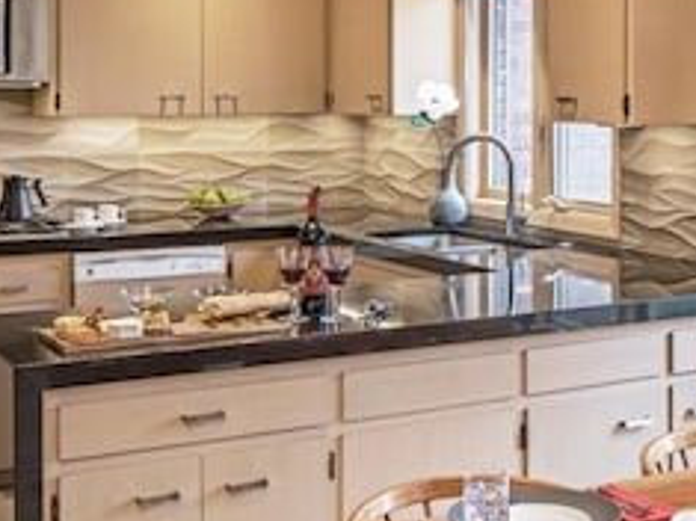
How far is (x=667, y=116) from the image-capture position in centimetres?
414

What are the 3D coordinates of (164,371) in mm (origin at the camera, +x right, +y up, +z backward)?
(-374, -230, -3007)

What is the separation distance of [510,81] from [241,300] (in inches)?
96.6

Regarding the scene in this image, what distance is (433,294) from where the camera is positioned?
3.71m

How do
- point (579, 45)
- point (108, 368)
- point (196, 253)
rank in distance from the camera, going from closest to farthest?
1. point (108, 368)
2. point (579, 45)
3. point (196, 253)

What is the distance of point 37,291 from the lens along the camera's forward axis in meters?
5.32

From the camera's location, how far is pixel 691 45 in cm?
415

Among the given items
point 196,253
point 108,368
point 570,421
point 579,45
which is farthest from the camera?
point 196,253

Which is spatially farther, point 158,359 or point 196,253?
point 196,253

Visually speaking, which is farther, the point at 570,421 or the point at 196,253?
the point at 196,253

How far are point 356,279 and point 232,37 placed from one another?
156cm

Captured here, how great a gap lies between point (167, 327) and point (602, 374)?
111 cm

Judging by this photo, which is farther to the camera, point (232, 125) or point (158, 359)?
point (232, 125)

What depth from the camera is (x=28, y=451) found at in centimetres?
291

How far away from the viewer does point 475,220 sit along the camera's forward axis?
17.8 feet

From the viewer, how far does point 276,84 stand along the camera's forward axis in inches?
238

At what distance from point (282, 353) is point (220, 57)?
9.90 ft

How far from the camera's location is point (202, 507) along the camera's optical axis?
10.2ft

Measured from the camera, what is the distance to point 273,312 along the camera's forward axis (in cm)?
334

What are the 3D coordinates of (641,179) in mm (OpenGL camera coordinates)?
(941, 262, -4510)

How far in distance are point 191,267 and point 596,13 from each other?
2079 mm

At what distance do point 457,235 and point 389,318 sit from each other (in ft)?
6.28

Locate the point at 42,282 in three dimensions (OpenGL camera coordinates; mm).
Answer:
(-1096, -81, -5334)
